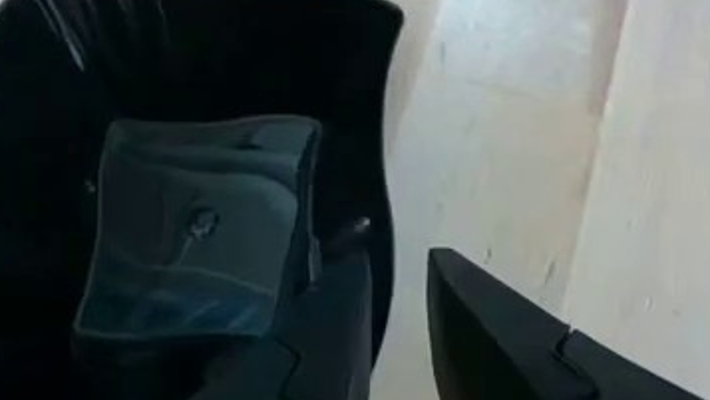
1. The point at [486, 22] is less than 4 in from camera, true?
No.
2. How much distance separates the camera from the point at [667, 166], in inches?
5.8
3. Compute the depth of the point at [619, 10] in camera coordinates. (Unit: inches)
6.4
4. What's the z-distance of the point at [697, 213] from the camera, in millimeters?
144
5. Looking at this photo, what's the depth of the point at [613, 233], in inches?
5.6
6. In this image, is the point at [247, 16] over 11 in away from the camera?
No.
